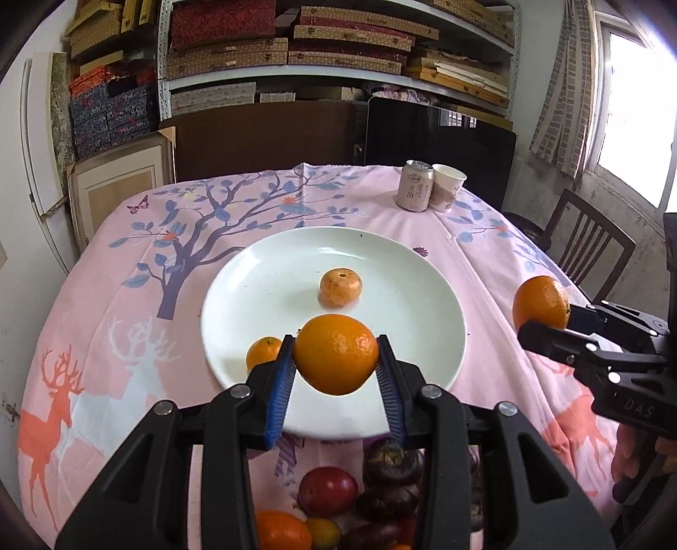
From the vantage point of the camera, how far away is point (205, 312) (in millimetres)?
218

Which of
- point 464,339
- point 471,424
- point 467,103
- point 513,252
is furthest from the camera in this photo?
point 467,103

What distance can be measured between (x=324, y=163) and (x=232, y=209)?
2.672ft

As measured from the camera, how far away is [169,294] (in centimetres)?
27.5

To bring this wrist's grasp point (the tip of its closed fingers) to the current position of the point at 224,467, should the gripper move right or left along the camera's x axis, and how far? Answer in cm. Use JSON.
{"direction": "left", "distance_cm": 2.6}

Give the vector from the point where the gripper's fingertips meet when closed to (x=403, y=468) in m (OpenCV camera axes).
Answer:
(0.050, 0.101, 0.015)

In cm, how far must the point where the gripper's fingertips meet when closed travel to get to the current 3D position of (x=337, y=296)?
13.0

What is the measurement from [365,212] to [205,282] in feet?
0.973

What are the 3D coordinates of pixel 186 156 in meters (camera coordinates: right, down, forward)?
(-0.657, -0.540, 0.926)

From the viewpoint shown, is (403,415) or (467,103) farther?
(467,103)

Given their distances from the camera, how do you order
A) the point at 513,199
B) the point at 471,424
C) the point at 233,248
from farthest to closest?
the point at 513,199, the point at 233,248, the point at 471,424

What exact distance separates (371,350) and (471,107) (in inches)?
64.60

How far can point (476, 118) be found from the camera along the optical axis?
1036 mm

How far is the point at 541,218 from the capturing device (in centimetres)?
119.9

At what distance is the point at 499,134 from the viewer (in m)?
1.099

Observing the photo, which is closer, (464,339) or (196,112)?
(464,339)

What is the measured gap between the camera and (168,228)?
0.382 m

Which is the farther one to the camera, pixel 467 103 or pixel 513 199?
pixel 513 199

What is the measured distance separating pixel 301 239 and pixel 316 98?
1.064 m

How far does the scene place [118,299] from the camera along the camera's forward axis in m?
0.249

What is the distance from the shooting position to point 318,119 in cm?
100.5

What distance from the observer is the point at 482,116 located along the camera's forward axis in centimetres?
107.3

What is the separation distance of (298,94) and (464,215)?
3.355ft

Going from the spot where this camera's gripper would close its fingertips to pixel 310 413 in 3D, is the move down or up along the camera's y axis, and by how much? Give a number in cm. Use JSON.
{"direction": "down", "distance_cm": 7.1}

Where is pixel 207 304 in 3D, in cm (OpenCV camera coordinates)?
(-12.1, 2.5, 22.5)

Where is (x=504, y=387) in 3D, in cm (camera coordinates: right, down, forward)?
(17.7, 11.3, 21.1)

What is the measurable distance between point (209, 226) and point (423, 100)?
1.324m
